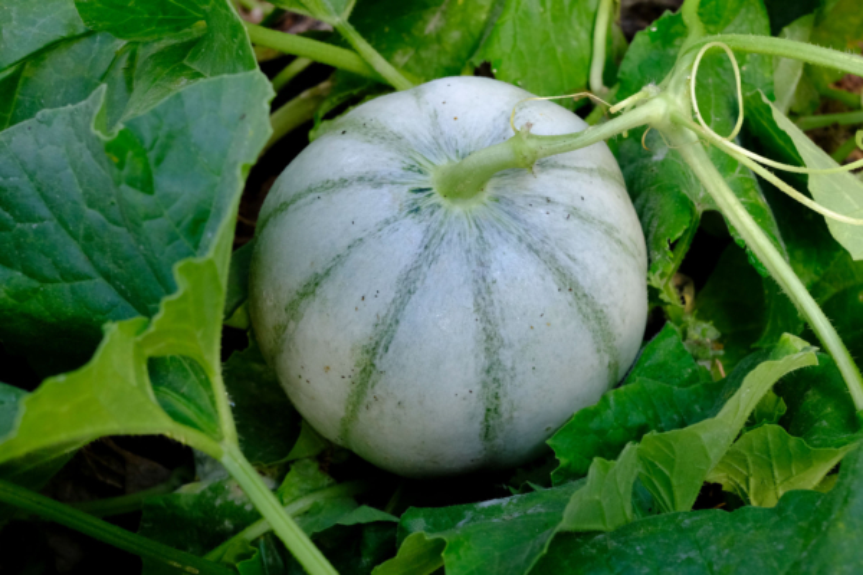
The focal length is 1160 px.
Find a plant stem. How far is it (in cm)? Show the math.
Pixel: (531, 151)
Opposite edges: (436, 183), (663, 108)
Size in the image = √((663 - 436)² + (183 - 108)²) = 239 px
True size ≈ 8.1 cm
Depth = focal length · true size / size in the image = 1160 · 8.1 / 239 = 39.3 cm
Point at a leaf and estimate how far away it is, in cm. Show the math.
Pixel: (711, 436)
Opposite edges: (650, 492), (804, 342)
Size in the image = √((804 - 650)² + (492 - 342)²) = 215 px
True size ≈ 7.1 cm
Depth = focal length · true size / size in the image = 1160 · 7.1 / 215 = 38.3 cm
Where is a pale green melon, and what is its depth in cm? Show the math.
Pixel: (448, 282)
Opposite edges: (249, 308), (643, 256)
Size in the image = √((643 - 249)² + (308 - 256)²) = 397 px
True size ≈ 14.1 cm
Depth = focal length · true size / size in the image = 1160 · 14.1 / 397 = 41.2 cm
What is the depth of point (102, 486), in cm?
51.7
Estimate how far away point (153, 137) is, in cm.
36.7
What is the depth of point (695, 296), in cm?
54.7
